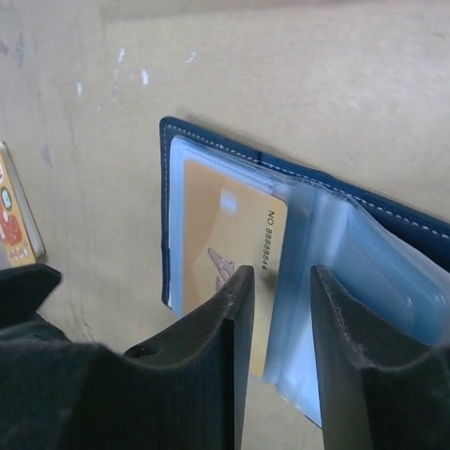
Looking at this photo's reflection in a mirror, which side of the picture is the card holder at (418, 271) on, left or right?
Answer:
Left
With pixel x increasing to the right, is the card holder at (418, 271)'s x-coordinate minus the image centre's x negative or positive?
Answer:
Positive
